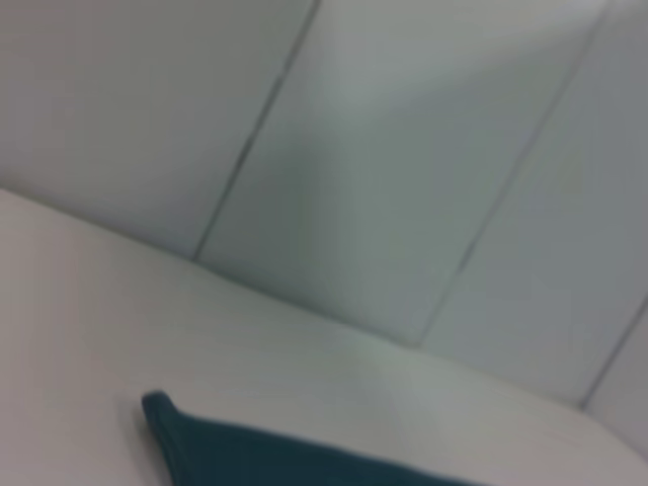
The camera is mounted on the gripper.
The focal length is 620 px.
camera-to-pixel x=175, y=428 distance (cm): 45
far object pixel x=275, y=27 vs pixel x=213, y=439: pixel x=275, y=27
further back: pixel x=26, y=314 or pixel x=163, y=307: pixel x=163, y=307
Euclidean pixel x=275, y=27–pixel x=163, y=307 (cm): 39
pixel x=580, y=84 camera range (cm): 94
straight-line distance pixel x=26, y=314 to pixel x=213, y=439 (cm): 20
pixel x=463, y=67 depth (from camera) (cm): 88
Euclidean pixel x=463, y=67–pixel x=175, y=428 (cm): 66
